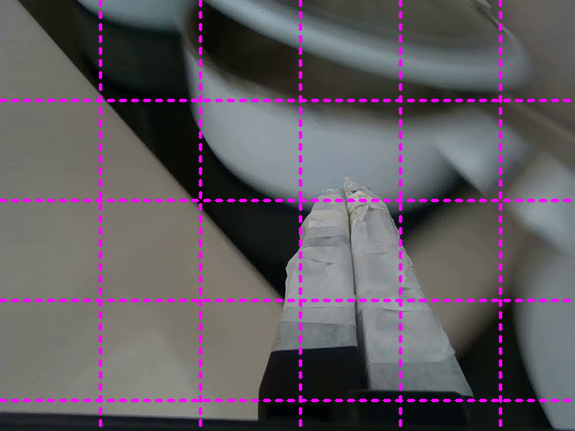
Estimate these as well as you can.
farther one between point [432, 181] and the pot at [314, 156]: point [432, 181]
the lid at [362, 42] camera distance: 10 inches
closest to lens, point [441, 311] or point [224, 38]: point [441, 311]
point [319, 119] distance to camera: 11 inches
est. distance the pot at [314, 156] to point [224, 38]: 9 inches
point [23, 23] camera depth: 22 inches
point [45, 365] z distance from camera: 11 inches
